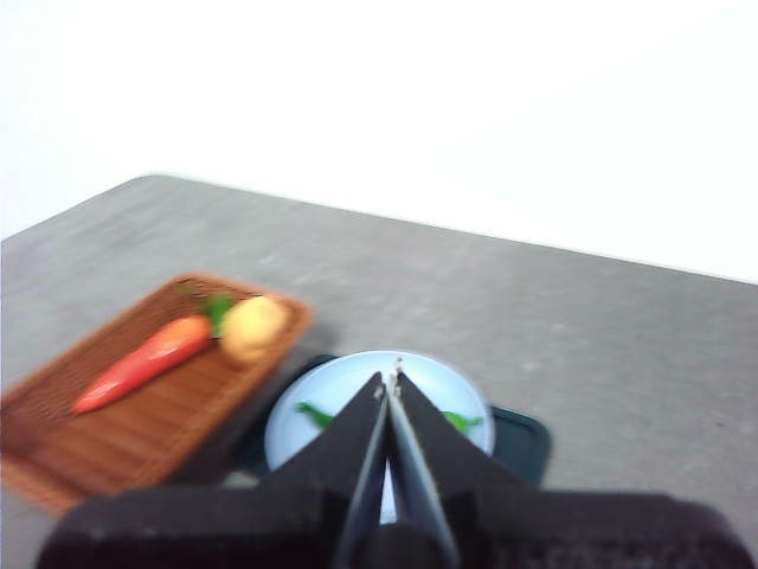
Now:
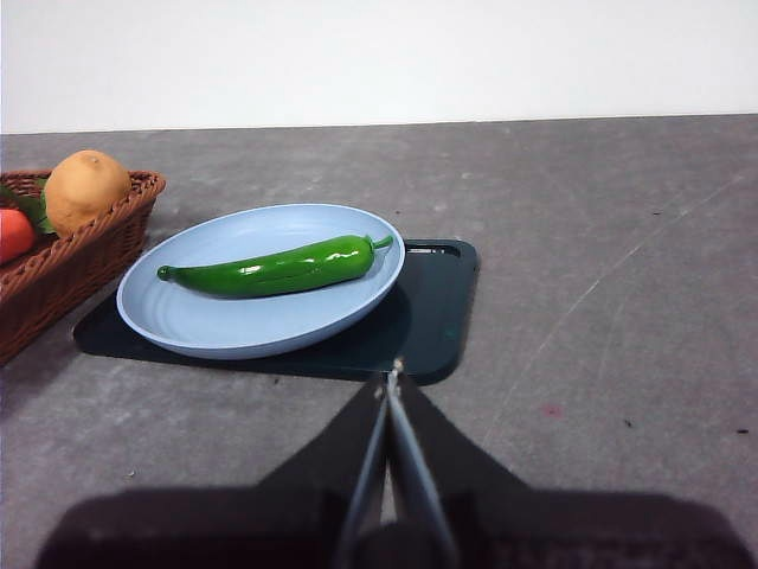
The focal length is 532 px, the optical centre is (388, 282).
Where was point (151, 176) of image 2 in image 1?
[299, 308]
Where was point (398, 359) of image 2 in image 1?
hidden
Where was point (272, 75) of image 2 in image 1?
[403, 180]
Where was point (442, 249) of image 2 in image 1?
[521, 426]
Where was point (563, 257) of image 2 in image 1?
[626, 460]
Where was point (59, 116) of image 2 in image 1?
[219, 176]
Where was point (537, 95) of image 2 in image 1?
[641, 243]
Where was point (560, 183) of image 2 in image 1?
[643, 360]
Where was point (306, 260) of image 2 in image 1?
hidden
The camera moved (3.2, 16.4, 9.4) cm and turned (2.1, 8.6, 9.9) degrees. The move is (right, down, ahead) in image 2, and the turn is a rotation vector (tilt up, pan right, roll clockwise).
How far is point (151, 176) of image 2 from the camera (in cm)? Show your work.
Match in image 1: (299, 308)
Lens distortion: small
Corrected for the turn = (299, 308) rotated by (-2.1, -8.6, -9.9) degrees = (222, 351)
Parallax in y = 351 − 176 = 175 px
Pixels from centre = 351 − 282 = 69 px
Depth = (focal length × move down − pixels from centre × move ahead) / parallax = (532 × 16.4 − 69 × 9.4) / 175 = (8724.8 − 648.6) / 175 = 8076.2 / 175 = 46.1 cm
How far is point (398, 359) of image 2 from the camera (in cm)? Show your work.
Match in image 1: hidden, so can't triangulate
Estimated depth ≈ 32.1 cm
